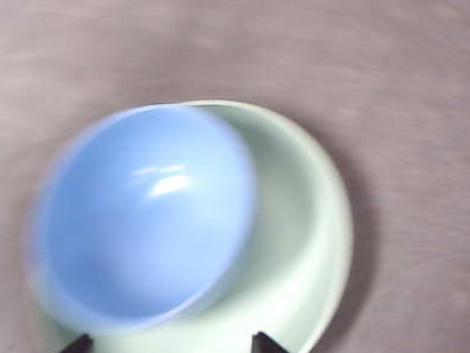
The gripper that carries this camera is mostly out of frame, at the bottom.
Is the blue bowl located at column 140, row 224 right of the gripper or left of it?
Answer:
The answer is left.
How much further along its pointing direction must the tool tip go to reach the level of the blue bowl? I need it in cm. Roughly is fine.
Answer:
Still 22 cm.
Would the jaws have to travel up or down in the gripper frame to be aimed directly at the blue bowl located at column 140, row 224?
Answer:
Move the gripper down.
